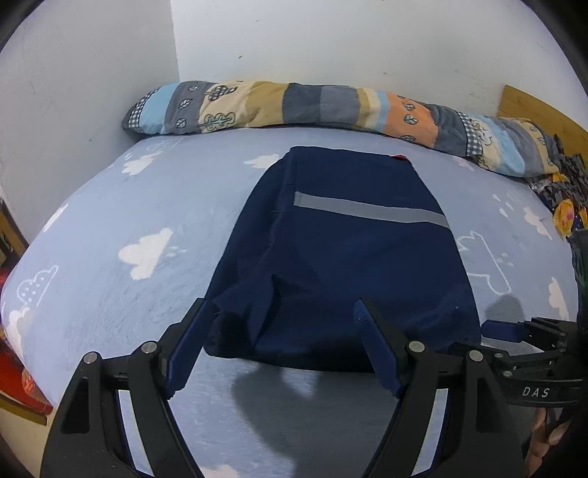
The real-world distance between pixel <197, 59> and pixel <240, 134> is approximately 0.751 m.
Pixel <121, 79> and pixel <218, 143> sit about 0.574 m from each other.
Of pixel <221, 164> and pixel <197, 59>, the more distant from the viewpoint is pixel <197, 59>.
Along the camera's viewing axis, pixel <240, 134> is 0.595 m out.
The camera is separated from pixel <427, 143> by 0.528 m.
